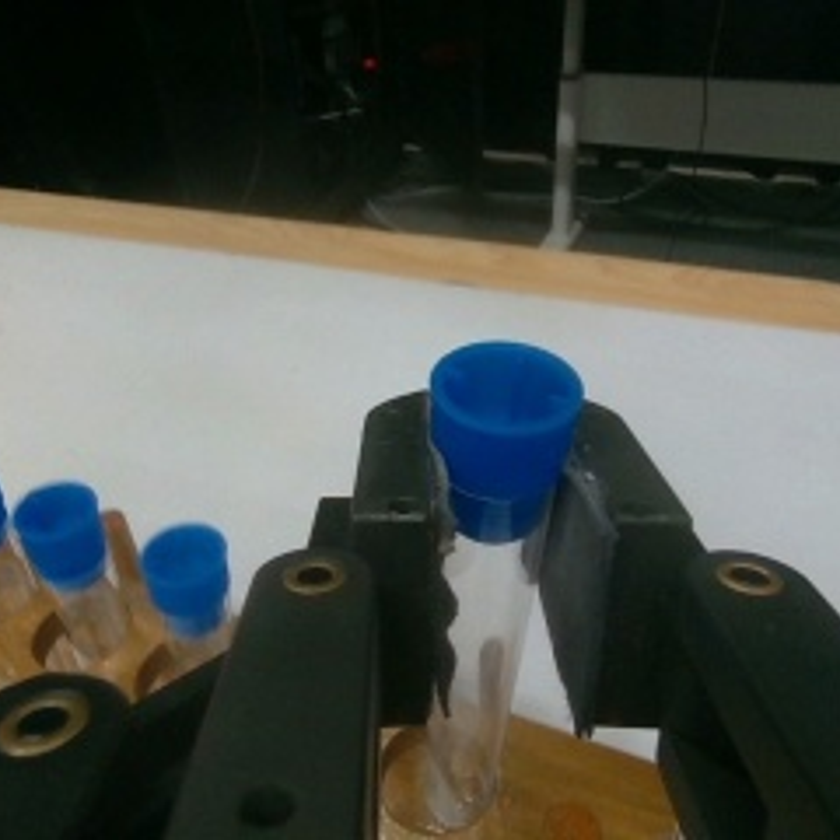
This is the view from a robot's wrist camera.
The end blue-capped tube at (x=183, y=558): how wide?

1.5 cm

